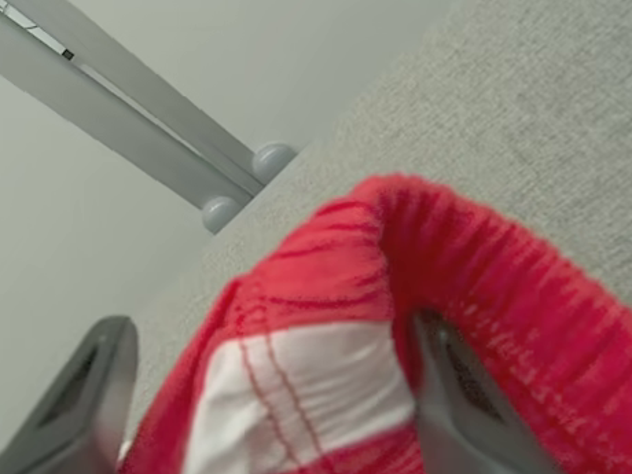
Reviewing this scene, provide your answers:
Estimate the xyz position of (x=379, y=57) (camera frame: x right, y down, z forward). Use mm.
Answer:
(51, -145, 570)

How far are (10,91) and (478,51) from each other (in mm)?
411

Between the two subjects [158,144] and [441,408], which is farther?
[158,144]

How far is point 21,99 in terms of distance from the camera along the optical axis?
20.67 inches

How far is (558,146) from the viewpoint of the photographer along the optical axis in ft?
0.588

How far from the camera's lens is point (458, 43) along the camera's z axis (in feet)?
0.823

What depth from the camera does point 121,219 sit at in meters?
0.606

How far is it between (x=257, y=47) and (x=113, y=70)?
115mm

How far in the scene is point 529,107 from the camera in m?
0.196

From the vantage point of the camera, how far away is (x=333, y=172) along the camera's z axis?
25.8 cm

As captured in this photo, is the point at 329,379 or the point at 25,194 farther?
the point at 25,194

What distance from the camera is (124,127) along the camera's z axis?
556mm

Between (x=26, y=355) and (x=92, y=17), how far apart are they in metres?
0.360

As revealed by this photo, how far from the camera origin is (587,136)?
17.5 cm

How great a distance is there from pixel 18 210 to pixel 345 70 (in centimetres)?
30.6

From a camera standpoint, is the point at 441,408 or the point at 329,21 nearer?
the point at 441,408

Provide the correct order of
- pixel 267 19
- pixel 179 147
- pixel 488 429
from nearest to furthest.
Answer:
pixel 488 429
pixel 267 19
pixel 179 147

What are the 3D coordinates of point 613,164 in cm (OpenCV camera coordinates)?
(6.8, -1.6, 16.4)

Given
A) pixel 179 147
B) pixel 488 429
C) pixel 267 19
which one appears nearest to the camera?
pixel 488 429

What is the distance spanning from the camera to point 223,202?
24.14 inches

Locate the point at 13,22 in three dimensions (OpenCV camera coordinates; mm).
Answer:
(-223, -159, 492)

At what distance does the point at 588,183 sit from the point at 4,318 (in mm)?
609

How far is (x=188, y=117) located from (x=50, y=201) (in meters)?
0.145
